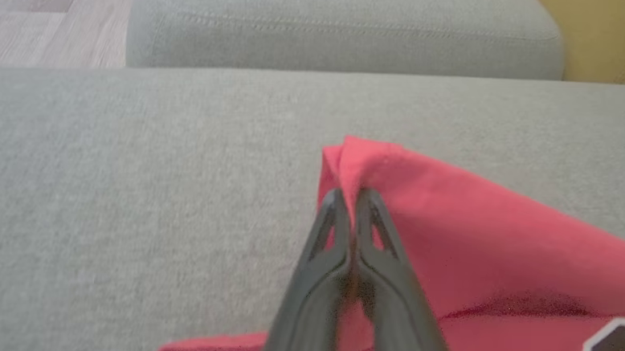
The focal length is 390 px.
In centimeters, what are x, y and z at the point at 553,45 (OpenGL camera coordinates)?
(32.9, 17.9, -50.1)

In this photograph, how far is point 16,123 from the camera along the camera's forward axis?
0.715 feet

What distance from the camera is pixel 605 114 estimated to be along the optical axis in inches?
11.41

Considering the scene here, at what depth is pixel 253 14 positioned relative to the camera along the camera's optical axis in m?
0.405

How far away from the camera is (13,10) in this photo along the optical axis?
0.956 meters

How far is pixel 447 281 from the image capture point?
0.425 ft

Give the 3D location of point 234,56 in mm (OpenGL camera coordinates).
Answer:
(-79, 122, -409)

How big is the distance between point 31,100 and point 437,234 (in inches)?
9.34

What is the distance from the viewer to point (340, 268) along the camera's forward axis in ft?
0.256

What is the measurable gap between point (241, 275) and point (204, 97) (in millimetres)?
129

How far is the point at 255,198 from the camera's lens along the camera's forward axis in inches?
7.53

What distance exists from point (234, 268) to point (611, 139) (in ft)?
0.895

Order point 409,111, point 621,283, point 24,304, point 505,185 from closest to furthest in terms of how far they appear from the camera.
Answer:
1. point 621,283
2. point 24,304
3. point 505,185
4. point 409,111

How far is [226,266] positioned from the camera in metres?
0.165

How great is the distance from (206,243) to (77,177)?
73mm

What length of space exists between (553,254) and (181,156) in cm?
17.2

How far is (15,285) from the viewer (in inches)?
6.03

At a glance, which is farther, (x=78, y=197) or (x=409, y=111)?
(x=409, y=111)

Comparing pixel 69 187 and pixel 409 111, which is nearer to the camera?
pixel 69 187

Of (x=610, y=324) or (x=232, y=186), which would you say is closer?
(x=610, y=324)

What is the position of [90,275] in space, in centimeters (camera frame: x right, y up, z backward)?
(-8.5, -3.8, -15.8)

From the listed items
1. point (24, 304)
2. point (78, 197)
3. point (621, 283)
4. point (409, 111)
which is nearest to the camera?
point (621, 283)

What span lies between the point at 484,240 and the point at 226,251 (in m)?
0.105
